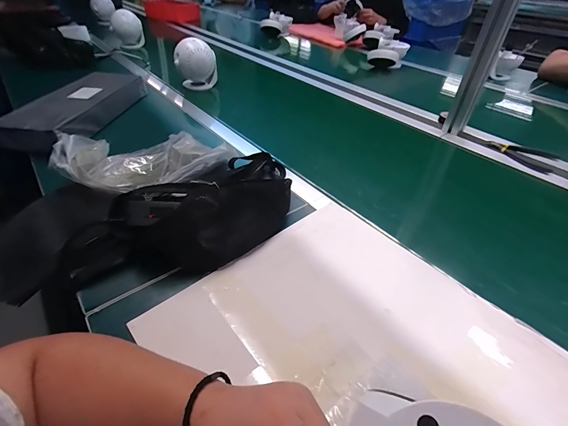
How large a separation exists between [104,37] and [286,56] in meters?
1.00

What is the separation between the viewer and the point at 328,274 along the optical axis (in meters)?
0.40

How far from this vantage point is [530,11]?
1048mm

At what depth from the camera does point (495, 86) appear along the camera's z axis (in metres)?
1.14

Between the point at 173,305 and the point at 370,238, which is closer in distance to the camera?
the point at 173,305

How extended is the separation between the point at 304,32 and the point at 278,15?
16.9 cm

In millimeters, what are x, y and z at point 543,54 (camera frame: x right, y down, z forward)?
(958, -586, 1113)

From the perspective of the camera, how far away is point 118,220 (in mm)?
383

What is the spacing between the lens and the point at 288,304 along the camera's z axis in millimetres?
362

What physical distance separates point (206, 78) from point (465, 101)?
70.7 cm

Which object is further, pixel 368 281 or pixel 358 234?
pixel 358 234

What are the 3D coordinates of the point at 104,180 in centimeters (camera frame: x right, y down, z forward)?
(-29.1, -5.3, 48.7)

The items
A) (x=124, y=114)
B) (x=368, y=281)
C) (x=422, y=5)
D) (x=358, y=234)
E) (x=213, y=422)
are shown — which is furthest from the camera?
(x=422, y=5)

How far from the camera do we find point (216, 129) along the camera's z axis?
2.588ft

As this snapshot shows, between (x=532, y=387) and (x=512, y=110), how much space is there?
1255mm

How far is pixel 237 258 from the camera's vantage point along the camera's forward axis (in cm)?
41.4

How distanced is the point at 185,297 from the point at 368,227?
11.12 inches

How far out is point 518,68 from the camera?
114.0 cm

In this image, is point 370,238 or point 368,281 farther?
point 370,238

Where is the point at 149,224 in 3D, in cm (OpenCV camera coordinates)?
(-16.9, 1.5, 37.8)

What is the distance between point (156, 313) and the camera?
0.35 meters

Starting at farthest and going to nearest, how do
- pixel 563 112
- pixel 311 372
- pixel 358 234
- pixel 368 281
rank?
1. pixel 563 112
2. pixel 358 234
3. pixel 368 281
4. pixel 311 372

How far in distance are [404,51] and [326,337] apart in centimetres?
119.4
